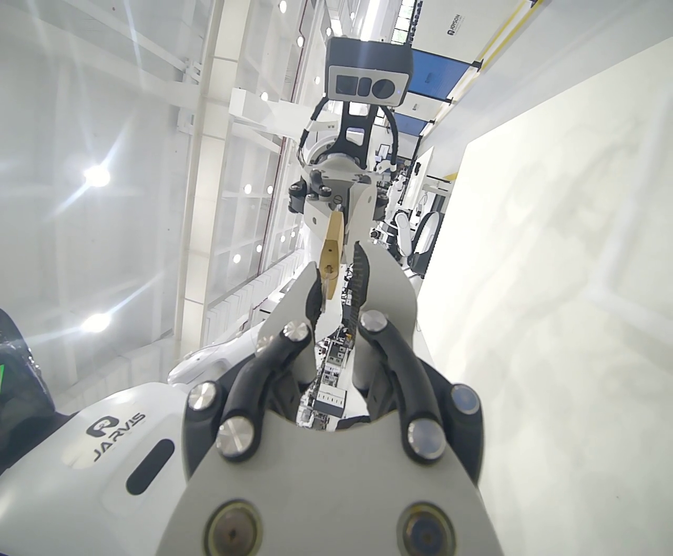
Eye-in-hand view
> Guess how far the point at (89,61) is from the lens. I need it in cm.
201.9cm
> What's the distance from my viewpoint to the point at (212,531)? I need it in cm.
4.4cm
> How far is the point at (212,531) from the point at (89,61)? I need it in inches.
140.3in
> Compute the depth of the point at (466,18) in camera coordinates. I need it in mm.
2729mm
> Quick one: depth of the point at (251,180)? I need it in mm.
4707mm
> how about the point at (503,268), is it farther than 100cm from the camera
no
